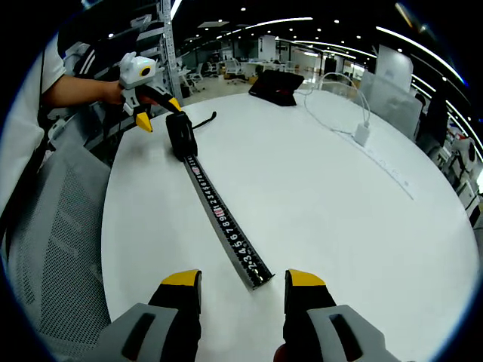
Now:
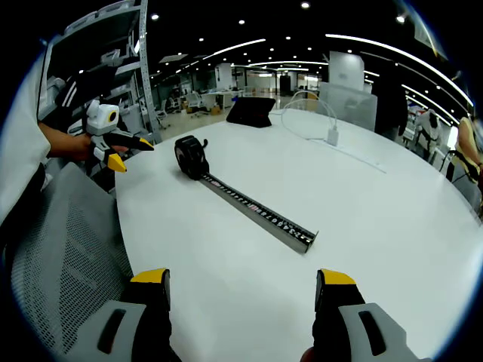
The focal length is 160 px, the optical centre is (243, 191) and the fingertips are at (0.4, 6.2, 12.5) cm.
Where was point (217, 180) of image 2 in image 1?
[199, 166]
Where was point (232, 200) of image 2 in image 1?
[202, 196]
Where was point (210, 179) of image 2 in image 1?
[193, 164]
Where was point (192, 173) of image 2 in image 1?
[179, 153]
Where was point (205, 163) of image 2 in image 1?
[193, 143]
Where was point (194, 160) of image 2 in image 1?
[183, 137]
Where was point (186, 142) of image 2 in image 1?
[179, 118]
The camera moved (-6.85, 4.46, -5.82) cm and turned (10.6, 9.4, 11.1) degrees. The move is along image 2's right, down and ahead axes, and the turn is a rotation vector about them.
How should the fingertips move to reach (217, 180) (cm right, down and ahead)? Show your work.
In image 1: (199, 166)
Lens distortion: small
Corrected for the turn = (199, 166) rotated by (-10.6, -9.4, -11.1) degrees = (168, 207)
Shift in x = 168 − 217 = -49 px
Pixels from centre = 168 − 243 = -75 px
Depth = (focal length × move right − pixels from centre × move ahead) / shift = (160 × (-6.85) − (-75) × (-5.82)) / (-49) = (-1096 − 436.5) / (-49) = -1532.5 / (-49) = 31.3 cm
Right of the camera = (x − centre x) × depth / focal length = (217 − 243) × 31.3 / 160 = -5.1 cm
Down from the camera = (y − centre y) × depth / focal length = (180 − 191) × 31.3 / 160 = -2.2 cm
Offset = (right, down, depth) − fingertips = (-5.1, -2.2, 31.3) − (0.4, 6.2, 12.5) = (-5.5, -8.4, 18.8) cm
Would closing now pinch that exact spot? no
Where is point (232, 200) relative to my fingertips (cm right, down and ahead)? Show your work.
In image 1: (202, 196)
Lens distortion: small
Corrected for the turn = (202, 196) rotated by (-10.6, -9.4, -11.1) degrees = (176, 239)
Shift in x = 176 − 232 = -56 px
Pixels from centre = 176 − 243 = -67 px
Depth = (focal length × move right − pixels from centre × move ahead) / shift = (160 × (-6.85) − (-67) × (-5.82)) / (-56) = (-1096 − 389.94) / (-56) = -1485.94 / (-56) = 26.5 cm
Right of the camera = (x − centre x) × depth / focal length = (232 − 243) × 26.5 / 160 = -1.8 cm
Down from the camera = (y − centre y) × depth / focal length = (200 − 191) × 26.5 / 160 = 1.5 cm
Offset = (right, down, depth) − fingertips = (-1.8, 1.5, 26.5) − (0.4, 6.2, 12.5) = (-2.2, -4.7, 14.0) cm
Would closing now pinch that exact spot? no
